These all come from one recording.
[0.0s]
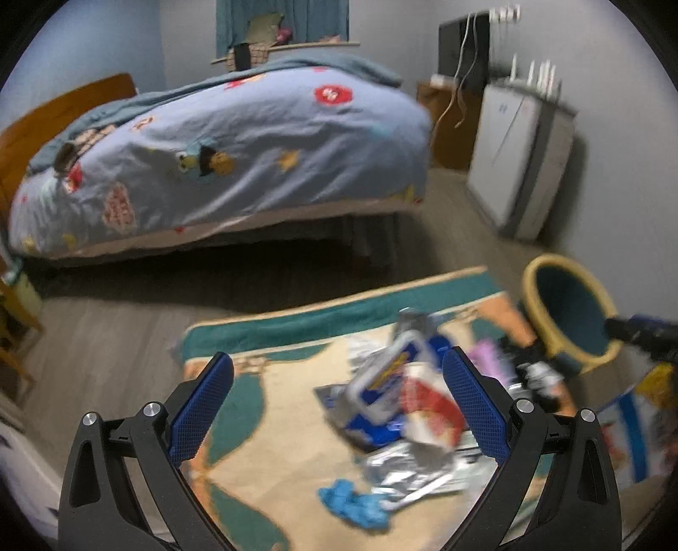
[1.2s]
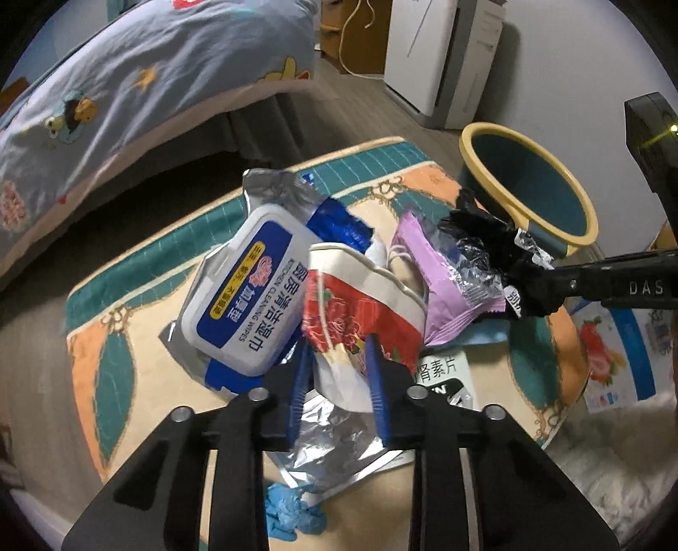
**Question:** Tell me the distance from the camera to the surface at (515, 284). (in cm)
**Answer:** about 14.7cm

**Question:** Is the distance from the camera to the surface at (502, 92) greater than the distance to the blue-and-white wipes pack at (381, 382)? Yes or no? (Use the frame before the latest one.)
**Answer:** yes

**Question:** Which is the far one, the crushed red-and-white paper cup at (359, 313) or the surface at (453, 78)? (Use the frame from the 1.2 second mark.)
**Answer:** the surface at (453, 78)

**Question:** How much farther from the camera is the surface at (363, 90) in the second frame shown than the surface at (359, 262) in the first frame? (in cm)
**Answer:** 20.0cm

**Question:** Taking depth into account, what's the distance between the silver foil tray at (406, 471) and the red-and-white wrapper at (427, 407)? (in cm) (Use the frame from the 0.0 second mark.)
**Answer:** about 7.4cm

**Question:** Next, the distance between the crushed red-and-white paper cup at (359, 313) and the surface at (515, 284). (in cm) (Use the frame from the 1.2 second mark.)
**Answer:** about 11.1cm

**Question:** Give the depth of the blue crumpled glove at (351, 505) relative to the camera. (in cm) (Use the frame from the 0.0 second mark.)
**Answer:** about 17.7cm

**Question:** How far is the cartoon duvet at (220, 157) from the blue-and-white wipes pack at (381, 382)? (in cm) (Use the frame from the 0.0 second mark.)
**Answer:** about 52.1cm

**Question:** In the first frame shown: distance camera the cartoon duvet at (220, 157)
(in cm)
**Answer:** about 47.2cm

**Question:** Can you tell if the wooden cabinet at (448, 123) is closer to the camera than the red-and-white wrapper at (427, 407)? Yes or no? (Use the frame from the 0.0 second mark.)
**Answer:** no

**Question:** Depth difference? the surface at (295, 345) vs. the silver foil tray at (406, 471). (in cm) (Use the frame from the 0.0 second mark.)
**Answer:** about 13.7cm

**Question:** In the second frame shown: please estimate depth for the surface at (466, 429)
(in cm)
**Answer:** about 6.2cm

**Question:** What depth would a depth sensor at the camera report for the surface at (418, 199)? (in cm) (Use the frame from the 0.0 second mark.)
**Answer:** about 46.2cm

